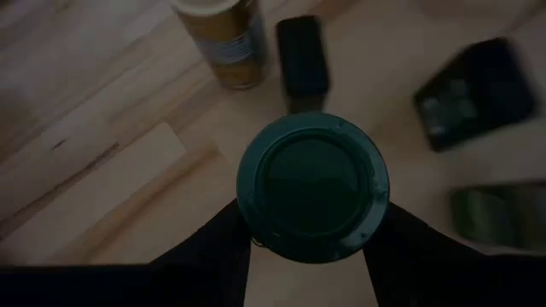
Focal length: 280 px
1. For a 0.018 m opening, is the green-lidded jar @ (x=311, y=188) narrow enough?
No.
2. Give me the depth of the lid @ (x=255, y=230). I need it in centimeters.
8.0 cm.
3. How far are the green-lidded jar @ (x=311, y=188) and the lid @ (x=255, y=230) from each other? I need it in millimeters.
20 mm.
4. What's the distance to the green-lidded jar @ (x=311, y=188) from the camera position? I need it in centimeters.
8.0 cm.
